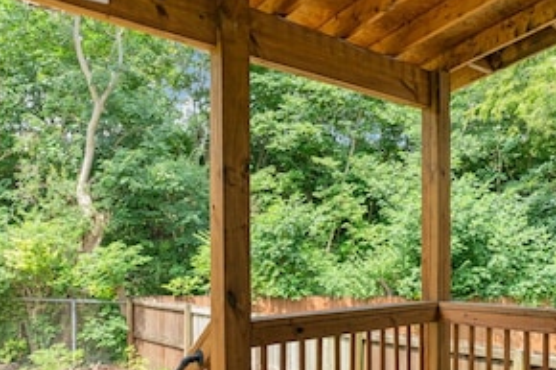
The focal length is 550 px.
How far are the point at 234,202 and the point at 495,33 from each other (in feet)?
6.26

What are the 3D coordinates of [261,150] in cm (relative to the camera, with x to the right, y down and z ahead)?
(-24, -58, 1053)

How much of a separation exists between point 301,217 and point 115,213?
4345 mm

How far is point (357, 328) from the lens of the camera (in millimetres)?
2954

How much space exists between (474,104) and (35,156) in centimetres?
824

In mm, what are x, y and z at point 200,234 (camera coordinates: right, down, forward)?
(-1346, 951, 10128)

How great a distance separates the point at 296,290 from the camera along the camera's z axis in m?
8.02

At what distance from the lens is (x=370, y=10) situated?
2955 mm

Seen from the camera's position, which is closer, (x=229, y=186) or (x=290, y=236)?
(x=229, y=186)

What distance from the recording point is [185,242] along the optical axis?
1100 cm

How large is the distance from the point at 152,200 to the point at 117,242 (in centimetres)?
133

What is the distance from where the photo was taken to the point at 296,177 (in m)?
9.92

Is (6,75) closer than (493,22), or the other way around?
(493,22)

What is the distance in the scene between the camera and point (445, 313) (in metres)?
3.36

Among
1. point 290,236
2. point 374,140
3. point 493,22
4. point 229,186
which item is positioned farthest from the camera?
point 374,140

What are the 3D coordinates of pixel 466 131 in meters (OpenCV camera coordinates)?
(3.41, -0.94, 9.66)

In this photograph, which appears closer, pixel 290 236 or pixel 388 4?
pixel 388 4

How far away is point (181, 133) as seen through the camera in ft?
39.4

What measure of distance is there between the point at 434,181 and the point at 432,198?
0.11m

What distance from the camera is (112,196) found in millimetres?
11142

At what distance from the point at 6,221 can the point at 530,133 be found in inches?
367

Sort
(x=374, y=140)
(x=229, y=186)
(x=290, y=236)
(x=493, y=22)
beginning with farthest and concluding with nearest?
(x=374, y=140) → (x=290, y=236) → (x=493, y=22) → (x=229, y=186)

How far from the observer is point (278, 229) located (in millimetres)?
8316
